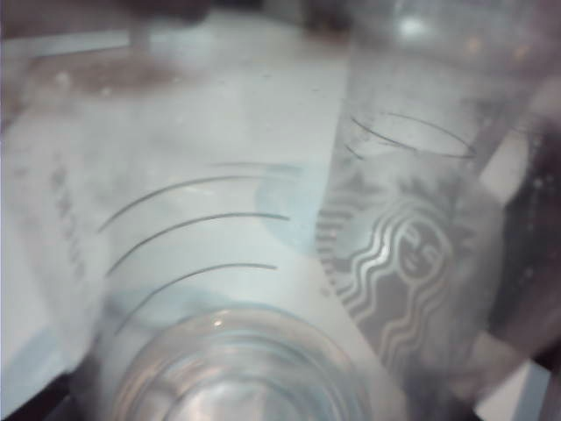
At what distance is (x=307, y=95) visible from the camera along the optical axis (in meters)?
0.597

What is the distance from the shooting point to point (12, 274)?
18.0 cm

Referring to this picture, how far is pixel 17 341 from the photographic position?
15.4 centimetres

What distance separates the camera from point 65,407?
78mm

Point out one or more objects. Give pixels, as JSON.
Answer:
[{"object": "coffee cup", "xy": [386, 262]}]

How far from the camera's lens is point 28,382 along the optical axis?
0.142 metres

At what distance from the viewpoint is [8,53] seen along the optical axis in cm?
37.5

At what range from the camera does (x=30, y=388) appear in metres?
0.141

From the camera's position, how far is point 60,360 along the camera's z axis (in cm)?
15.2

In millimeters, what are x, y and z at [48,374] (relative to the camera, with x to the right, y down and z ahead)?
(-88, 60, 146)
